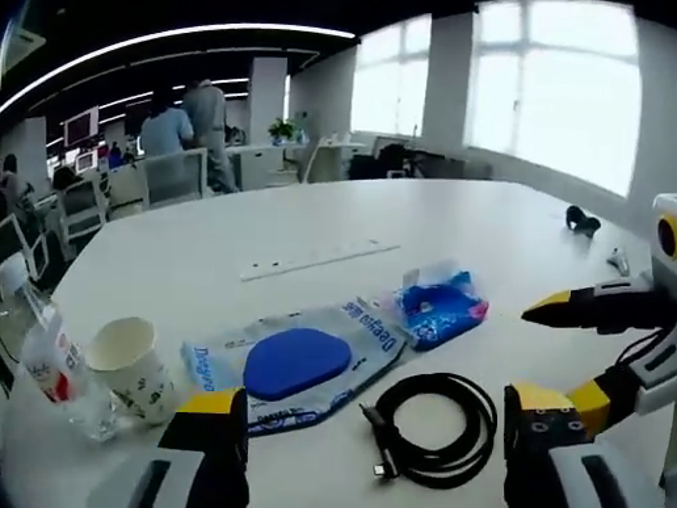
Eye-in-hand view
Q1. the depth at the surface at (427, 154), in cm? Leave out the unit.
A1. 253

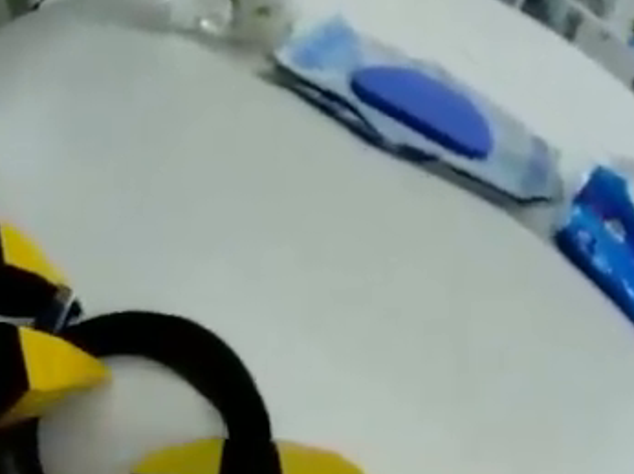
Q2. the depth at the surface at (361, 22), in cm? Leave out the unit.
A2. 38

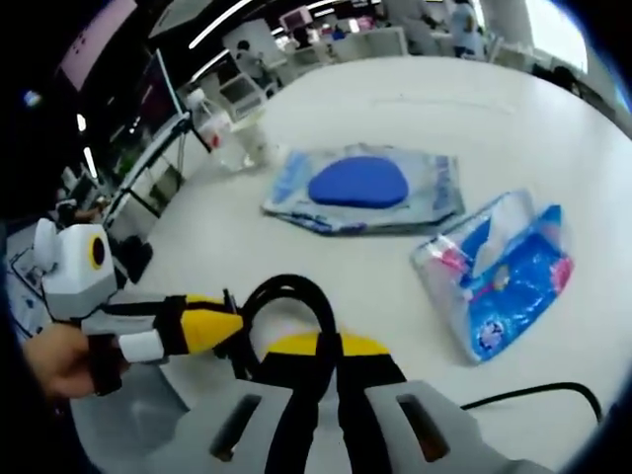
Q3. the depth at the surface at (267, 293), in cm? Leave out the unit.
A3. 17

